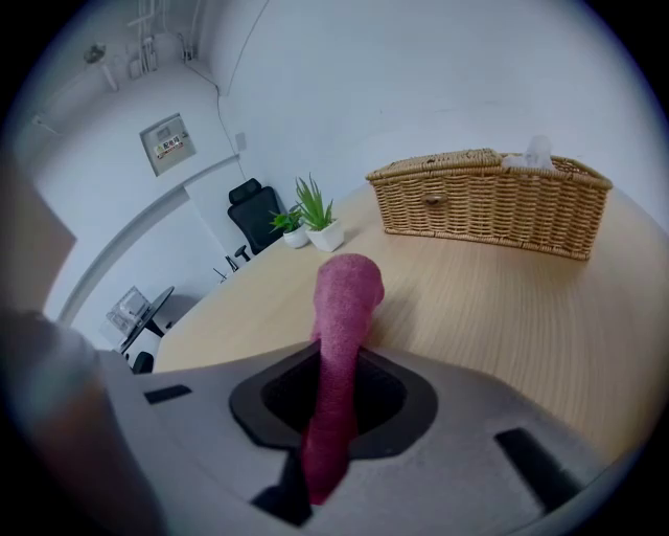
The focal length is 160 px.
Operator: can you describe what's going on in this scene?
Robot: a gripper is holding something soft and pink over a light wooden table. a wicker basket and two small potted plants in white pots sit on the table. behind it there's a white-walled room with a black office chair and a small dark table.
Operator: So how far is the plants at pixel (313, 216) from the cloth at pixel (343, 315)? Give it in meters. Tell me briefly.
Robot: It comes to 0.202 m.
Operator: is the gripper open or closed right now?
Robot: closed on something pink
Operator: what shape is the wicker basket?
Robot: roughly rectangular
